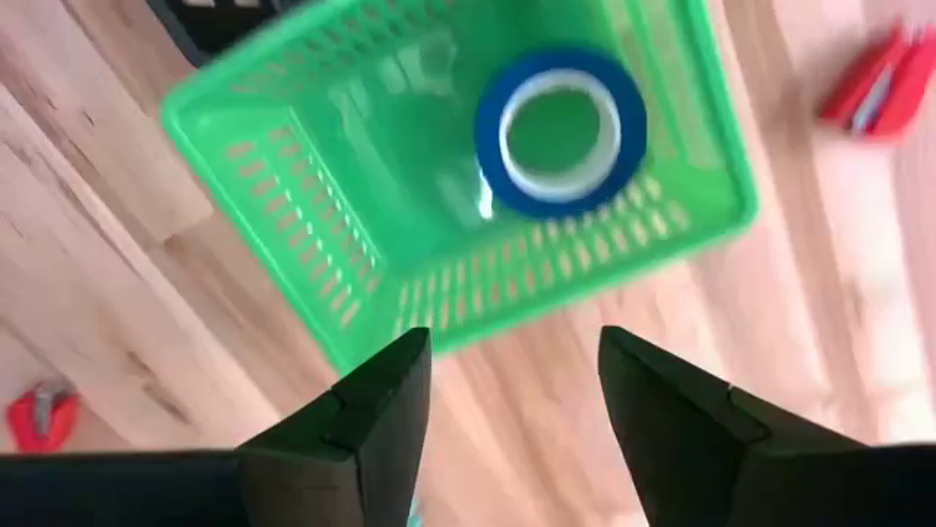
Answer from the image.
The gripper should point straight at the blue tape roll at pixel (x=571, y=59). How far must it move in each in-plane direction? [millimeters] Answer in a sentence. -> Pointing the fingers straight at the blue tape roll calls for a shift of 21 mm right and 64 mm up.
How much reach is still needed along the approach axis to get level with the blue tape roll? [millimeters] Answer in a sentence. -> Only counting the approach direction, the blue tape roll is forward of the fingertip plane by 72 mm.
